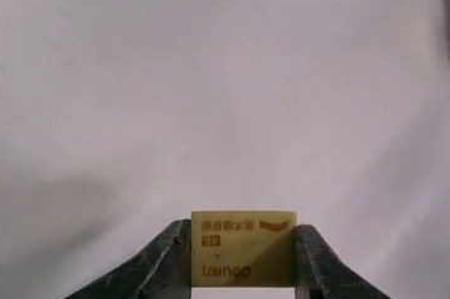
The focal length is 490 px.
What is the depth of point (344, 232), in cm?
30.6
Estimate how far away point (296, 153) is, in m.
0.26
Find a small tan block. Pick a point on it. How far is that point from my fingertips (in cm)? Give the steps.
Where the fingertips would meet: pixel (244, 234), depth: about 14.9 cm
Small tan block: pixel (241, 248), depth: about 14.5 cm
Forward = object depth - fingertip depth = 14.5 - 14.9 = -0.4 cm
Right of the fingertips: about -0.1 cm
Down from the fingertips: about 0.4 cm
Straight-line distance = sqrt(forward^2 + right^2 + down^2) = sqrt((-0.4)^2 + (-0.1)^2 + 0.4^2) = 0.6 cm
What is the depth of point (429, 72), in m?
0.38
